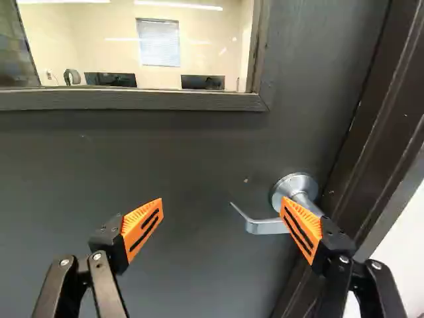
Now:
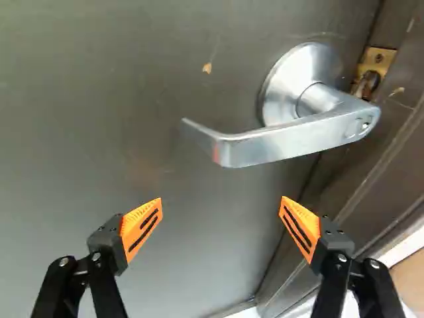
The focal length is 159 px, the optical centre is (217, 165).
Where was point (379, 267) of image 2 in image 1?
on the gripper
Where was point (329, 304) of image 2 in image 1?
on the gripper
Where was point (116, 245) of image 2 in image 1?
on the gripper
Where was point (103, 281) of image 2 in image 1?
on the gripper
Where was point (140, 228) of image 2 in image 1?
on the gripper
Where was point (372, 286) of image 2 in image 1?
on the gripper
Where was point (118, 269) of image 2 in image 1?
on the gripper
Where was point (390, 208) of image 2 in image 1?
hidden
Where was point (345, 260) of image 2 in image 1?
on the gripper
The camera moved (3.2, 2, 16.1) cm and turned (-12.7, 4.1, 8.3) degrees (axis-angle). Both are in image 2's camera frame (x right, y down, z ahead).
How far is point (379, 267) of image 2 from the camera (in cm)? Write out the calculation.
Match in image 1: it moves with the camera, so can't triangulate
Depth by eye ≈ 9.6 cm
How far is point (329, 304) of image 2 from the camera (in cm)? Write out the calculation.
Match in image 1: it moves with the camera, so can't triangulate
Depth by eye ≈ 8.0 cm
